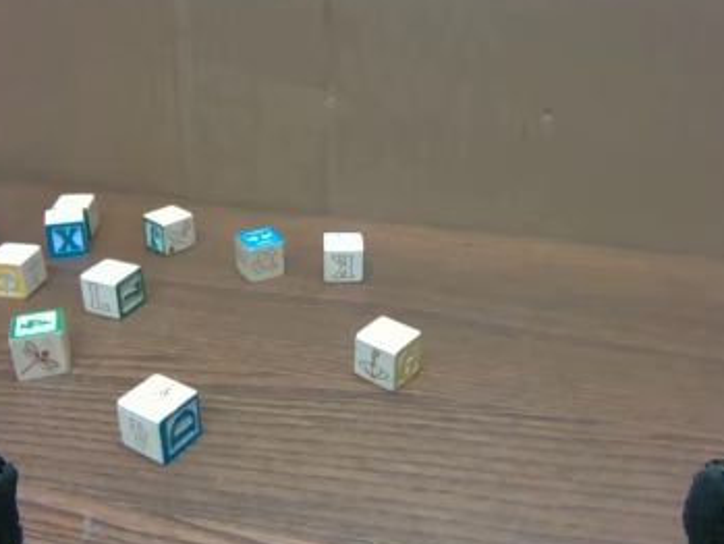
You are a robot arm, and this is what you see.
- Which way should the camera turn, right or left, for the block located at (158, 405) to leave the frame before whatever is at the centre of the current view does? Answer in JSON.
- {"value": "right"}
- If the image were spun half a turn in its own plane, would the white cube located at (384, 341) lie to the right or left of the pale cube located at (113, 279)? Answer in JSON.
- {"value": "left"}
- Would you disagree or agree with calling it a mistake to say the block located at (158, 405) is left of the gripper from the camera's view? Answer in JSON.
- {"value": "disagree"}
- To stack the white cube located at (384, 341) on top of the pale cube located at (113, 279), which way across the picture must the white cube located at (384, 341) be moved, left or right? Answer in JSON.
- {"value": "left"}
